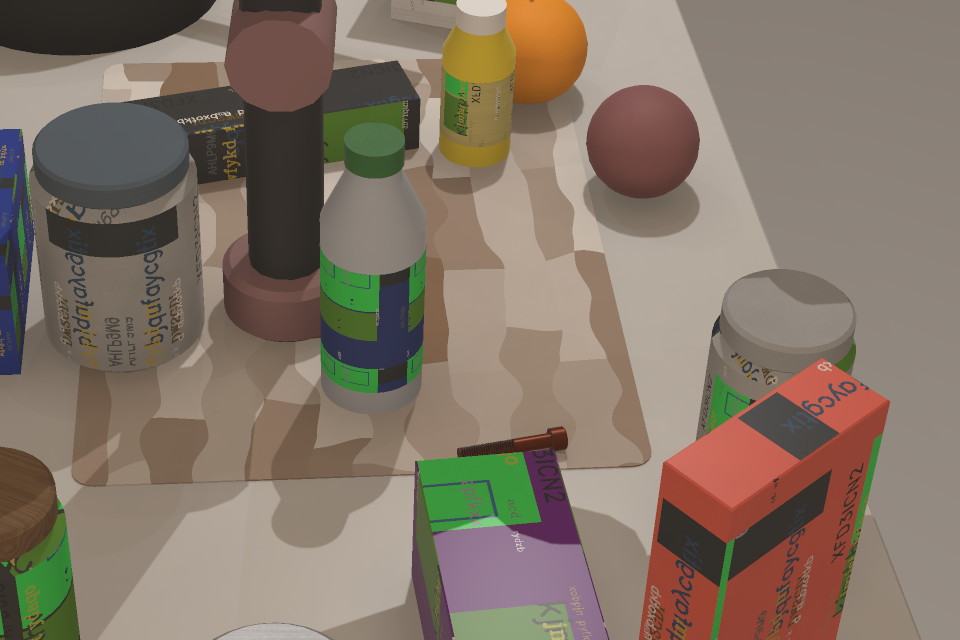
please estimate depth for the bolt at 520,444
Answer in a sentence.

The depth of the bolt at 520,444 is 104.3 centimetres.

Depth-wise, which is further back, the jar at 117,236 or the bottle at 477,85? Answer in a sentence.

When the jar at 117,236 and the bottle at 477,85 are compared by camera distance, the farther is the bottle.

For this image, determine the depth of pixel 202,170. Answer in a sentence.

The camera depth at pixel 202,170 is 121.7 centimetres.

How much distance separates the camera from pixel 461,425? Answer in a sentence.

Pixel 461,425 is at a depth of 106.6 centimetres.

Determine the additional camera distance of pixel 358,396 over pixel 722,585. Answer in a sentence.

The depth of pixel 358,396 minus the depth of pixel 722,585 comes out to 26.2 centimetres.

